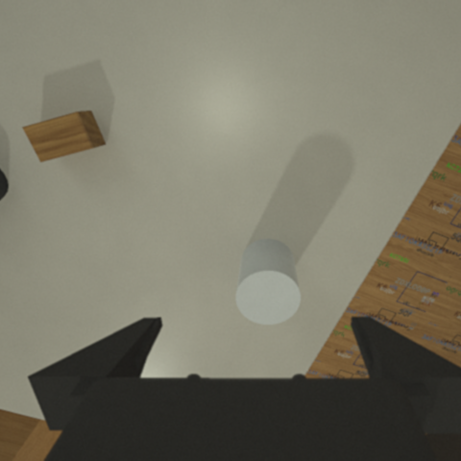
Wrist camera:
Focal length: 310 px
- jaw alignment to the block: Left by 5 inches, then up by 3 inches
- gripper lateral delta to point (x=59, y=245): Left by 6 inches
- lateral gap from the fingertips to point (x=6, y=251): Left by 8 inches
